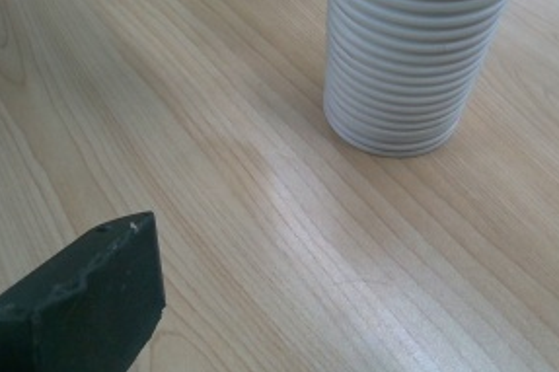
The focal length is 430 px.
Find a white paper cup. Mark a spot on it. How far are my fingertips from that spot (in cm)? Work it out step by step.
Where the fingertips would meet: pixel (363, 224), depth: about 11.2 cm
White paper cup: pixel (411, 14), depth: about 14.7 cm
Ahead = object depth - fingertip depth = 14.7 - 11.2 = 3.5 cm
Right of the fingertips: about 2.0 cm
Down from the fingertips: about -7.1 cm
Total distance = sqrt(ahead^2 + right^2 + down^2) = sqrt(3.5^2 + 2.0^2 + (-7.1)^2) = 8.2 cm
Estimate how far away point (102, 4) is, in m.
0.276
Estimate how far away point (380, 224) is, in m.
0.191
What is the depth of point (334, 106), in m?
0.207
